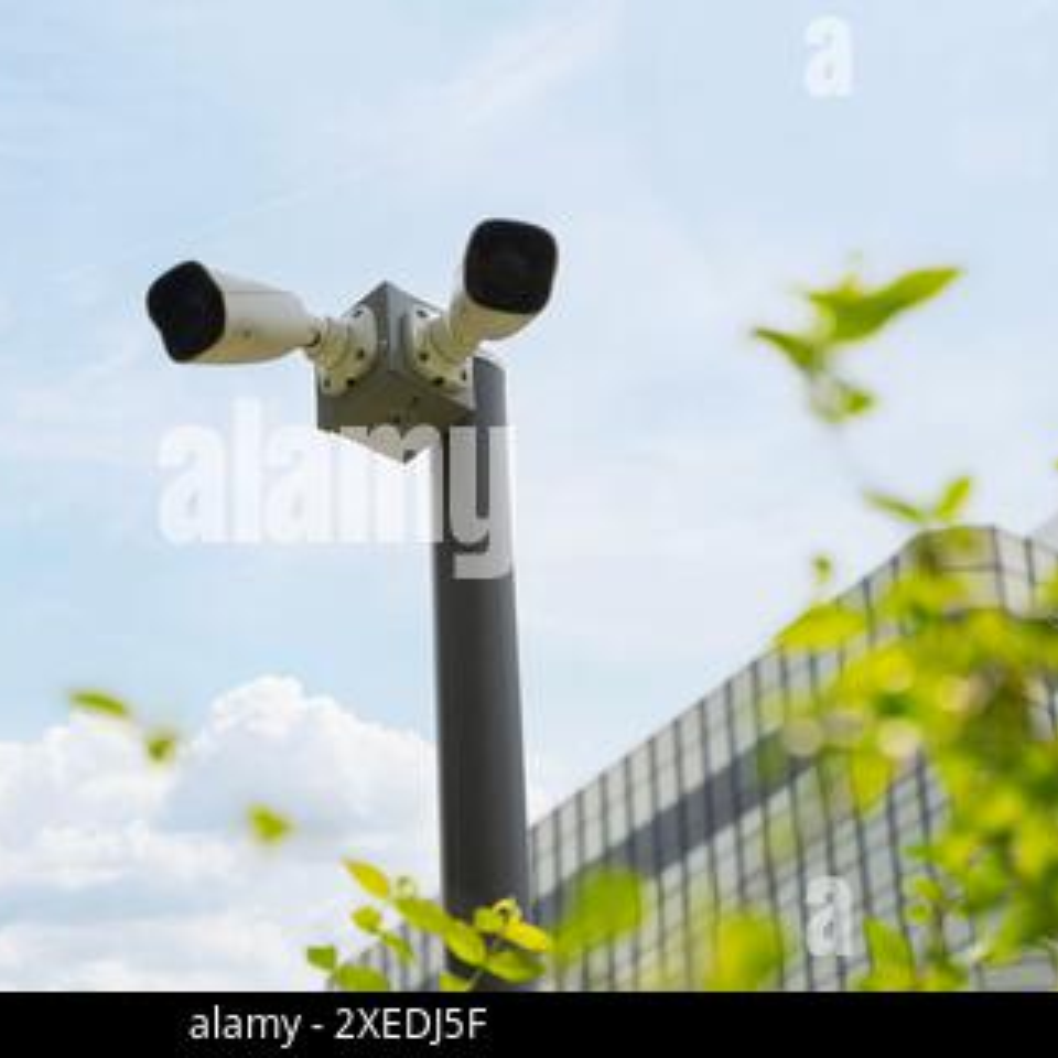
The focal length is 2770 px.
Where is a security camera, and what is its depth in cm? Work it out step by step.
Pixel: (256, 325)
Opposite edges: (147, 299), (371, 355)
Span in the image = √((371 − 147)² + (355 − 299)²) = 231 px
Actual span ≈ 23.7 cm
Depth = focal length × actual span ÷ span in the image = 2770 × 23.7 ÷ 231 = 284.2 cm
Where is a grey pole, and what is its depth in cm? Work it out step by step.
Pixel: (477, 669)
Opposite edges: (477, 358), (484, 986)
Span in the image = √((484 − 477)² + (986 − 358)²) = 628 px
Actual span ≈ 61.5 cm
Depth = focal length × actual span ÷ span in the image = 2770 × 61.5 ÷ 628 = 271.3 cm
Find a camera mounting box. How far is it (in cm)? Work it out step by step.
Pixel: (395, 388)
Opposite edges: (395, 289), (395, 457)
Span in the image = 457 − 289 = 168 px
Actual span ≈ 17.6 cm
Depth = focal length × actual span ÷ span in the image = 2770 × 17.6 ÷ 168 = 290.2 cm
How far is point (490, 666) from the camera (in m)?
2.73
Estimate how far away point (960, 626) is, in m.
1.50
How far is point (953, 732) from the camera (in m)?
1.49
